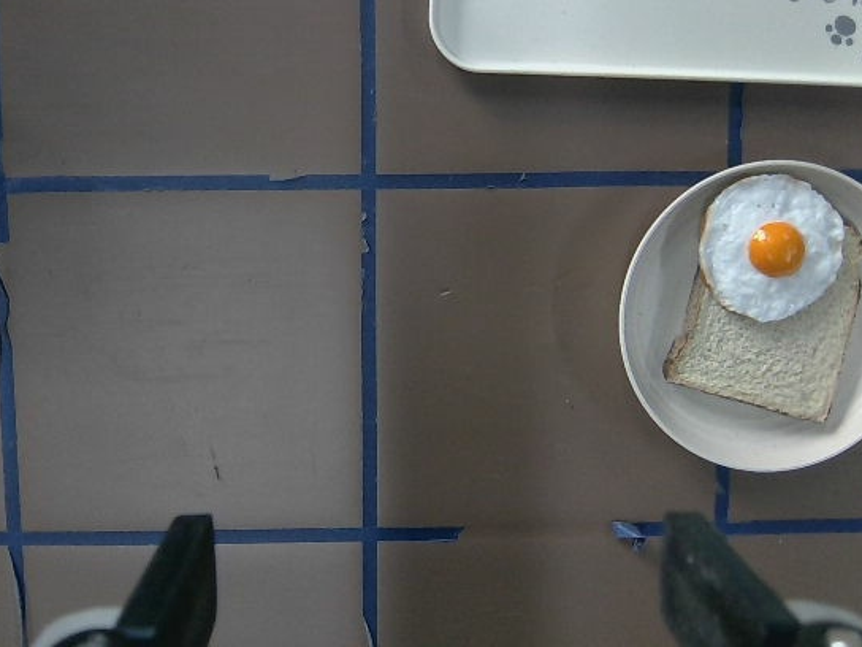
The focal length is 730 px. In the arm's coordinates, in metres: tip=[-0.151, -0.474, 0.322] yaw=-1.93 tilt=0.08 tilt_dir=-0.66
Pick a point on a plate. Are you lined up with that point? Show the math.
Plate: at (736, 433)
Going straight down, the gripper lands at: (387, 337)
Gap right in the picture ≈ 0.227 m
Gap up in the picture ≈ -0.069 m
Picture right, in the arm's axes = (cos(yaw), sin(yaw)) = (cos(-1.93), sin(-1.93)) = (-0.352, -0.936)
Picture up, in the arm's axes = (-sin(yaw), cos(yaw)) = (0.936, -0.352)
Move = gap right · picture right + gap up · picture up = 0.227 · (-0.352, -0.936) + (-0.069) · (0.936, -0.352) = (-0.144, -0.188) m
Goal = tip + move = (-0.151, -0.474) + (-0.144, -0.188) = (-0.295, -0.662) m
Distance to move = √((-0.144)² + (-0.188)²) = 0.237 m
Lined up (within 0.02 m)? 0.237 ≥ 0.02, so no
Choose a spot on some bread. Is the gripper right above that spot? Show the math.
Bread: at (780, 365)
Going straight down, the gripper lands at: (387, 337)
Gap right in the picture ≈ 0.251 m
Gap up in the picture ≈ -0.023 m
Picture right, in the arm's axes = (cos(yaw), sin(yaw)) = (cos(-1.93), sin(-1.93)) = (-0.352, -0.936)
Picture up, in the arm's axes = (-sin(yaw), cos(yaw)) = (0.936, -0.352)
Move = gap right · picture right + gap up · picture up = 0.251 · (-0.352, -0.936) + (-0.023) · (0.936, -0.352) = (-0.110, -0.227) m
Goal = tip + move = (-0.151, -0.474) + (-0.110, -0.227) = (-0.261, -0.701) m
Distance to move = √((-0.110)² + (-0.227)²) = 0.252 m
Lined up (within 0.02 m)? 0.252 ≥ 0.02, so no
